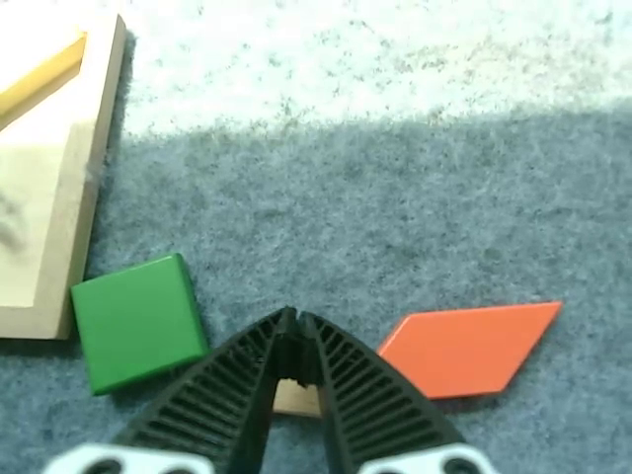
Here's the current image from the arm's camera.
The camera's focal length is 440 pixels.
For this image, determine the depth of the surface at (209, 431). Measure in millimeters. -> 85 mm
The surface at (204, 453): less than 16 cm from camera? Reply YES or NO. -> YES
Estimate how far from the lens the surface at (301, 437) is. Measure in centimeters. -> 13.6 cm
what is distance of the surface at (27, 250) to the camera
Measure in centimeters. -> 14.9 cm
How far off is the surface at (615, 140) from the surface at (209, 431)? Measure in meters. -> 0.163 m
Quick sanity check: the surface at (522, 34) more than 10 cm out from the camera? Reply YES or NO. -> YES
